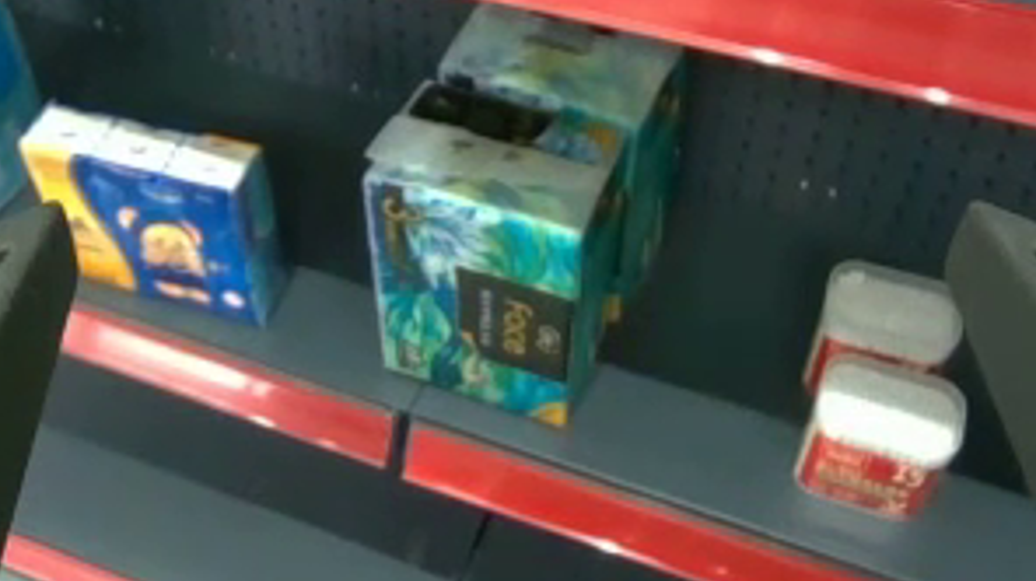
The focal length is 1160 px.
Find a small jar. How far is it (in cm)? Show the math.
Position in the image: (880, 442)
Edges: (813, 417), (951, 459)
Apparent span = √((951 − 813)² + (459 − 417)²) = 144 px
Real span ≈ 7.8 cm
Distance = focal length × real span / apparent span = 1160 × 7.8 / 144 = 62.8 cm
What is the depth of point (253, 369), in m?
0.758
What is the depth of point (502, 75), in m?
0.672
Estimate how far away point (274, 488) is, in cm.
107.8
